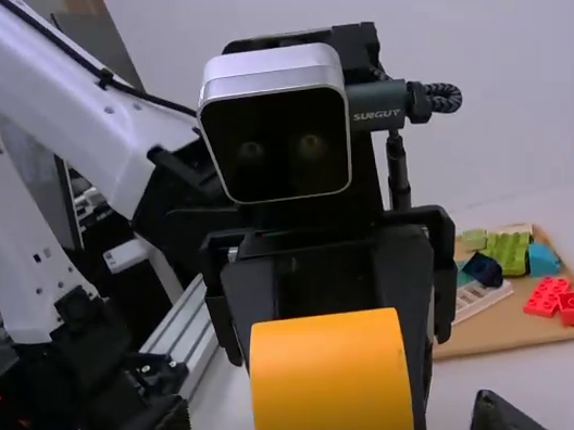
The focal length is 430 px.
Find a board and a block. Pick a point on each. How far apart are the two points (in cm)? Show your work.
Board: at (499, 334), depth: about 47.3 cm
Block: at (329, 376), depth: about 8.5 cm
Offset across the image: about 20.1 cm
Depth offset = 47.3 - 8.5 = 38.8 cm
Distance = sqrt(offset across the image^2 + depth offset^2) = sqrt(20.1^2 + 38.8^2) = 43.7 cm
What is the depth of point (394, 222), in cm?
17.1
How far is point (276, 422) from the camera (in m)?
0.085
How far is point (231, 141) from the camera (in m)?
0.126
